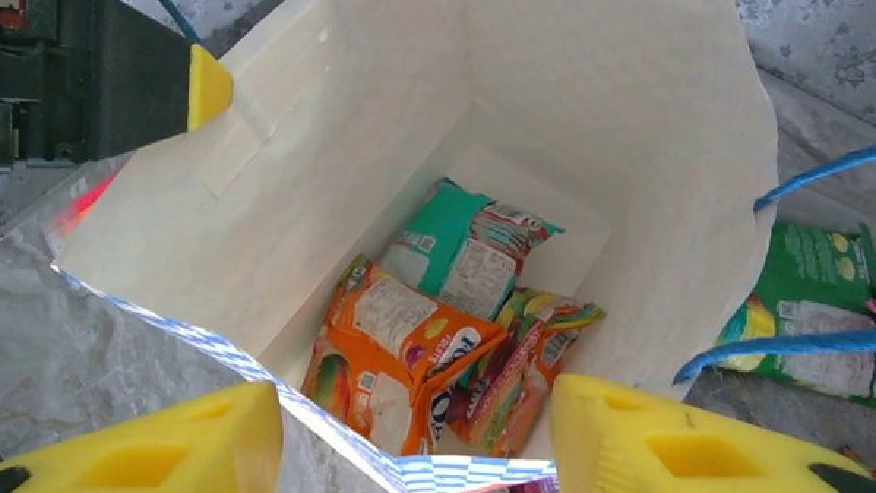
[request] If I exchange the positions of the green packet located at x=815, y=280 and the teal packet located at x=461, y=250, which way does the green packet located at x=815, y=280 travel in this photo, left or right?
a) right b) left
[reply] b
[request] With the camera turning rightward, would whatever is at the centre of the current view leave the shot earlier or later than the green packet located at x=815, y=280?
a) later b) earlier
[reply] b
